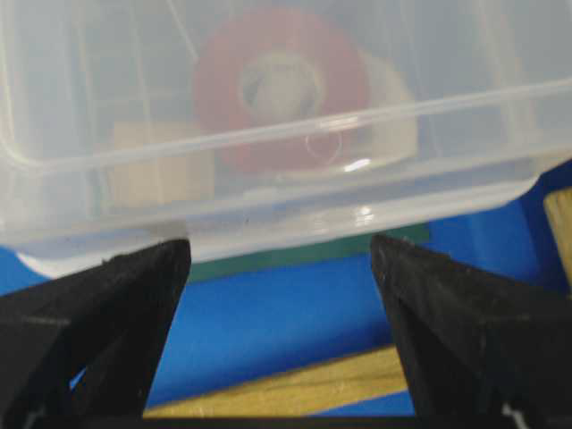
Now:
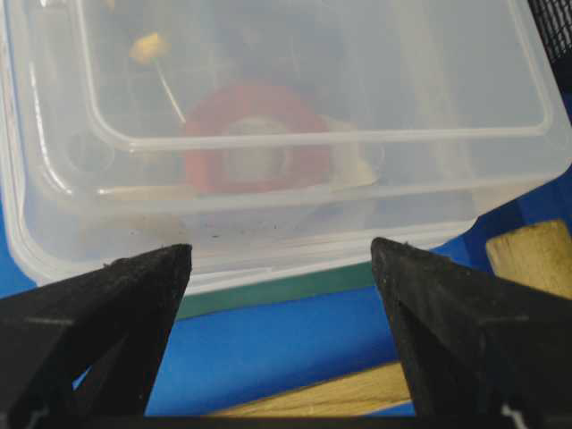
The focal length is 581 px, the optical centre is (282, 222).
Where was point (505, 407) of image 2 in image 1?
on the gripper
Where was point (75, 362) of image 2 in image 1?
on the gripper
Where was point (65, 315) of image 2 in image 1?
on the gripper
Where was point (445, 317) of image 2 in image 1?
on the gripper
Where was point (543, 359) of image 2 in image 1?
on the gripper
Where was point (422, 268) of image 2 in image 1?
on the gripper
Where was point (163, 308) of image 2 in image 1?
on the gripper
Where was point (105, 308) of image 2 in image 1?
on the gripper
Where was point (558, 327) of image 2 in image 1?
on the gripper
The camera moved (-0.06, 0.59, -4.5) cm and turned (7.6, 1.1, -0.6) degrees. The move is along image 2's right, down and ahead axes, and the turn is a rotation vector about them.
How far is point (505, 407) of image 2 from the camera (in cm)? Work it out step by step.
Same point in image 1: it moves with the camera, so can't triangulate
Depth ≈ 8.1 cm
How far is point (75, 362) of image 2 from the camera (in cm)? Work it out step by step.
Same point in image 1: it moves with the camera, so can't triangulate
Depth ≈ 9.0 cm
